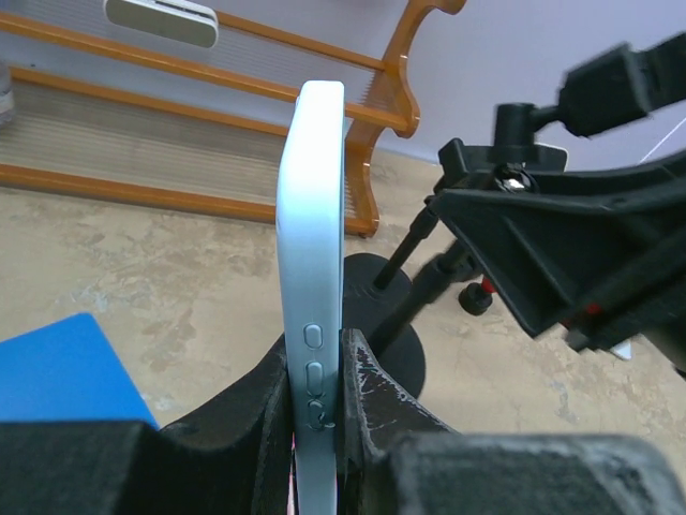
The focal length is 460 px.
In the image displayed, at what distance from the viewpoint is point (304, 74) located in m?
0.585

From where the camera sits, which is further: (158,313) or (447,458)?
(158,313)

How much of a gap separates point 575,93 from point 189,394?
1.214 ft

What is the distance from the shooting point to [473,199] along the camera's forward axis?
0.717ft

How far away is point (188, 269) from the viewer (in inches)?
19.14

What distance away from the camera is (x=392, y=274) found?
528 mm

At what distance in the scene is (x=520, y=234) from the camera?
20.8 centimetres

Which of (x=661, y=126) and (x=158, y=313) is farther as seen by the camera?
(x=661, y=126)

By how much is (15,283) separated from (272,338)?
0.236 metres

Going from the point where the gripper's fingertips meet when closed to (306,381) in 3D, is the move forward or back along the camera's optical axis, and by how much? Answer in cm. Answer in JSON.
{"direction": "back", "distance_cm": 4.4}

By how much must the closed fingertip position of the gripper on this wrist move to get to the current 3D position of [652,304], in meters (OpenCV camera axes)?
(0.125, -0.008, 0.027)

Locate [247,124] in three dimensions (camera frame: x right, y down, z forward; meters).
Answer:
(-0.136, -0.187, 0.657)

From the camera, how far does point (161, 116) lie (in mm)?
618

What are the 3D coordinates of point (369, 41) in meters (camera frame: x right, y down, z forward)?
(0.035, -0.287, 0.612)

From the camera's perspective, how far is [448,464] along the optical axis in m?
0.032

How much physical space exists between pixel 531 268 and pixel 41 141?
542 millimetres

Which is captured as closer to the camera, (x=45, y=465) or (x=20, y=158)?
(x=45, y=465)

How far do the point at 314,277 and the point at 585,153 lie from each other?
3.181 ft

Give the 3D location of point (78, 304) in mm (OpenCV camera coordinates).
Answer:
(-240, 43, 420)

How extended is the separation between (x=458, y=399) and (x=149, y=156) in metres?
0.466

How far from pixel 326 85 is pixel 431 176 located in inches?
27.16

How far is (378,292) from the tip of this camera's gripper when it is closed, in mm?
397

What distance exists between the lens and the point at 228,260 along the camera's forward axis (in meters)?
0.515

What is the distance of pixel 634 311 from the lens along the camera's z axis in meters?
0.179

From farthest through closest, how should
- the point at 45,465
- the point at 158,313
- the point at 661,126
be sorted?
the point at 661,126 > the point at 158,313 > the point at 45,465

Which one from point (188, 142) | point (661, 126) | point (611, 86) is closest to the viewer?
point (611, 86)

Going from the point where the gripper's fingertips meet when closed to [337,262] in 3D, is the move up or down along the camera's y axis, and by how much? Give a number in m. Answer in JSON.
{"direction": "up", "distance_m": 0.025}
